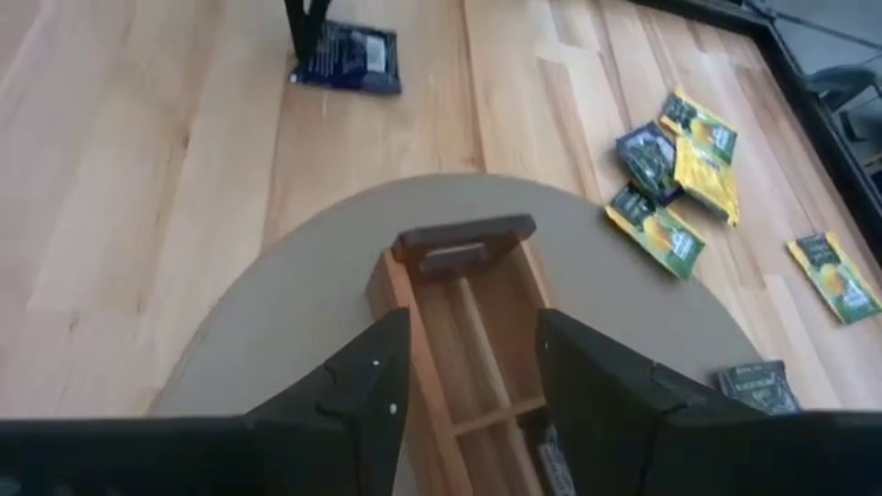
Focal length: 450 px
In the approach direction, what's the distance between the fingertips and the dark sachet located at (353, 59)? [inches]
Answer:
9.6 in
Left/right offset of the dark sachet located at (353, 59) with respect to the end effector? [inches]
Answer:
2.8 in to the left
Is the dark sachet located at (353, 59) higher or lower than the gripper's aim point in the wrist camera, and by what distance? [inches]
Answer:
2.8 in up
